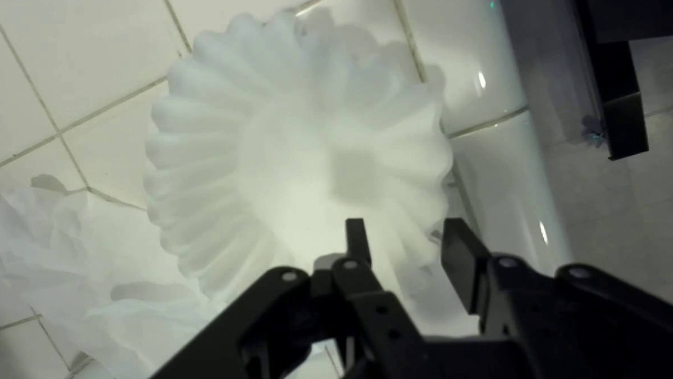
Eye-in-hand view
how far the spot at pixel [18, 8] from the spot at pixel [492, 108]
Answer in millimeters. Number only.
275
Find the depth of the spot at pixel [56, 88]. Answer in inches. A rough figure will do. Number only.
10
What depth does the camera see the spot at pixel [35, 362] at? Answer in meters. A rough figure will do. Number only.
0.34
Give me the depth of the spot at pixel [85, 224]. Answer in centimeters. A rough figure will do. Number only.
27
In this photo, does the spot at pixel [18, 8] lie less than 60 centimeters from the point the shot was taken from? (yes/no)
yes
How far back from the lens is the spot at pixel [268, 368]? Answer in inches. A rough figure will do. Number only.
4
